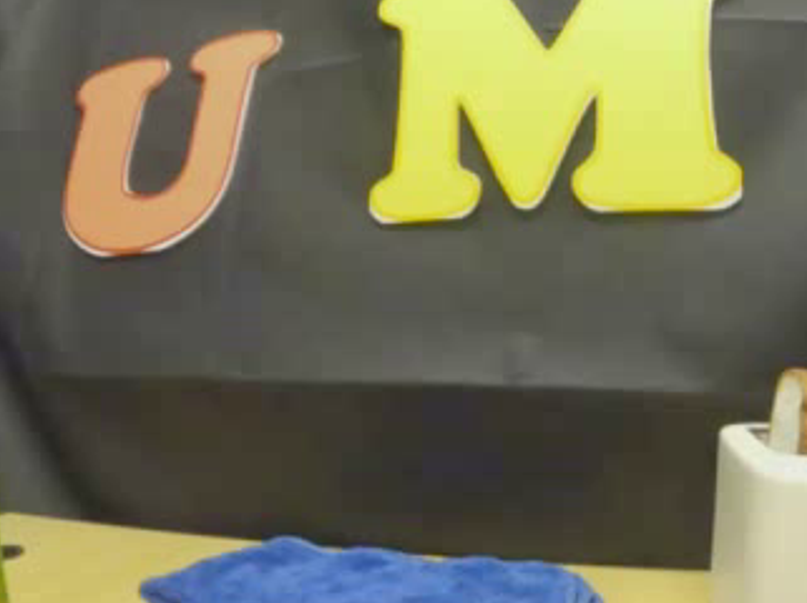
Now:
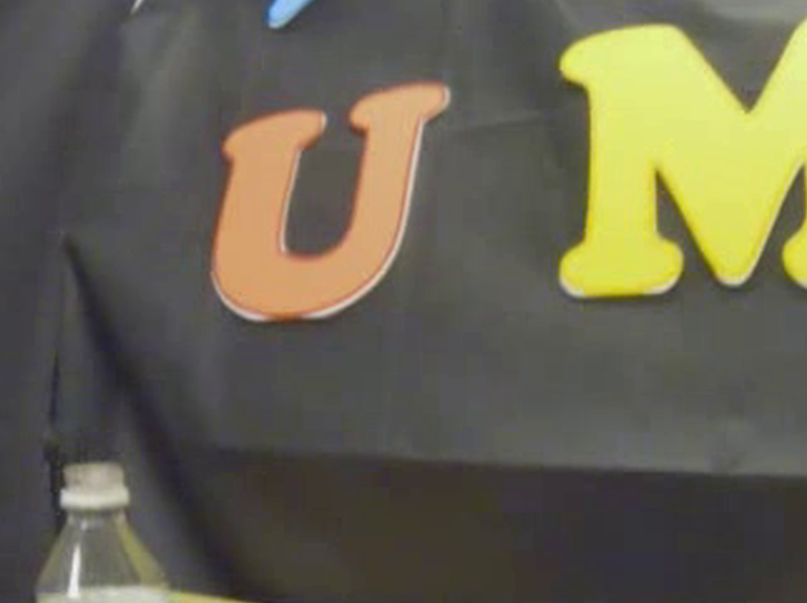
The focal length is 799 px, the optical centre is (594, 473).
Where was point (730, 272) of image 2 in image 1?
[524, 198]
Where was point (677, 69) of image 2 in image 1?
[484, 9]
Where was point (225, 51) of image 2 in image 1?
[84, 4]
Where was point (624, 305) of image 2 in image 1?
[427, 231]
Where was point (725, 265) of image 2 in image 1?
[519, 191]
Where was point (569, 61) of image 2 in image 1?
[387, 5]
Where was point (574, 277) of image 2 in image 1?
[382, 206]
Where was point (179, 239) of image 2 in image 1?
[35, 183]
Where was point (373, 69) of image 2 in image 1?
[215, 17]
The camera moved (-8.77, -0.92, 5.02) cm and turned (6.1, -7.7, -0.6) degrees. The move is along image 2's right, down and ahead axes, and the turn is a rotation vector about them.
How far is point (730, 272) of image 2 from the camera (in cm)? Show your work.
Match in image 1: (524, 198)
Lens distortion: too large to triangulate
Depth ≈ 67.1 cm
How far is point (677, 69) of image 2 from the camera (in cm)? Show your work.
Match in image 1: (484, 9)
Lens distortion: too large to triangulate
Depth ≈ 67.3 cm
